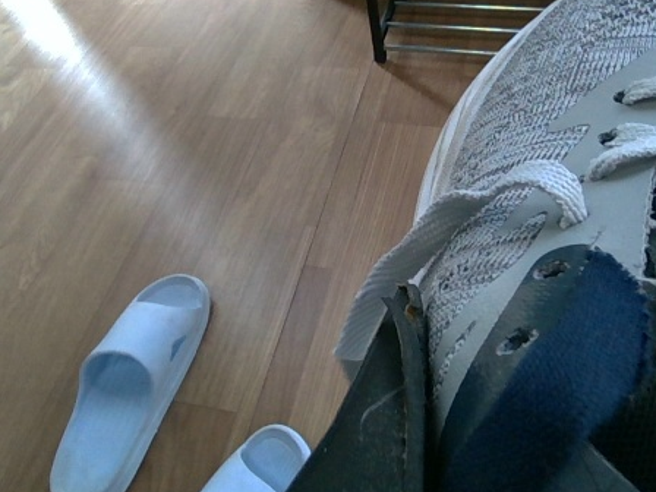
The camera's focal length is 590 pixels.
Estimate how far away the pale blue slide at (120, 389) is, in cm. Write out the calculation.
Physical size ≈ 10.1 cm
Edges: (81, 370), (164, 411)
Size in pixels = √((164 - 81)² + (411 - 370)²) = 93 px
Depth = focal length · physical size / size in pixels = 590 · 10.1 / 93 = 64.1 cm
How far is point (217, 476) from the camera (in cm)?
53.8
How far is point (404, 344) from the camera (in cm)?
8.1
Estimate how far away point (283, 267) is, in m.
0.69
